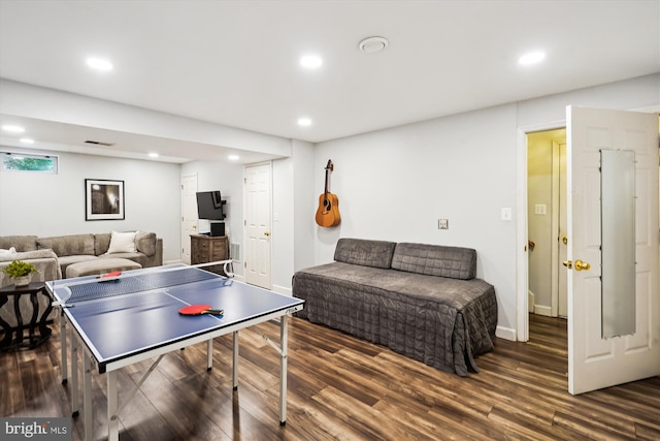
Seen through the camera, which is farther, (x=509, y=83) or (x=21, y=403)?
(x=509, y=83)

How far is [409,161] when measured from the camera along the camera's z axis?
394 cm

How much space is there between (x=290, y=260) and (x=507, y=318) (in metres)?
2.89

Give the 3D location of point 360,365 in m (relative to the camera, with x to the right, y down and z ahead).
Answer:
(0.26, 1.24, 2.72)

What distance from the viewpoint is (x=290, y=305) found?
1896mm

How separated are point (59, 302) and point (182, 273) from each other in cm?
107

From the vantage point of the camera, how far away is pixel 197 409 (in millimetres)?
2121

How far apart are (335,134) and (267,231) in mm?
1913

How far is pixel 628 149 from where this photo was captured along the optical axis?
2.37m

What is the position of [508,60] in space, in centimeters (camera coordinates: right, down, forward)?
(128, -114, 226)

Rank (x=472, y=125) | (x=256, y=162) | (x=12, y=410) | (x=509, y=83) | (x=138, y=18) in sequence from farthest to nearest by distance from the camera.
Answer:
(x=256, y=162) → (x=472, y=125) → (x=509, y=83) → (x=12, y=410) → (x=138, y=18)

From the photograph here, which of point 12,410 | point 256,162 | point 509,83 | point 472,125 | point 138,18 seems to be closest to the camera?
point 138,18

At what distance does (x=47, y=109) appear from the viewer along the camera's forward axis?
2.71 meters

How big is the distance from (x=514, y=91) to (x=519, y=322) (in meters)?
2.21

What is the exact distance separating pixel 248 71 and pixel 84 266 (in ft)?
14.2

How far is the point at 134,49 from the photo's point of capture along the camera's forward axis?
6.82ft

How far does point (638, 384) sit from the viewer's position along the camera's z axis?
238 centimetres

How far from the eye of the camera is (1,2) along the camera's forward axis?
5.27 feet

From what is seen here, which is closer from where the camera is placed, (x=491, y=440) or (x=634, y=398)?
(x=491, y=440)

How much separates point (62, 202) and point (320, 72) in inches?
243

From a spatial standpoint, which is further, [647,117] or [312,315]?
[312,315]

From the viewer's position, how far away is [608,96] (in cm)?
269

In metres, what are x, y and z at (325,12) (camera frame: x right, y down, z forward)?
(-0.03, -1.12, 1.71)
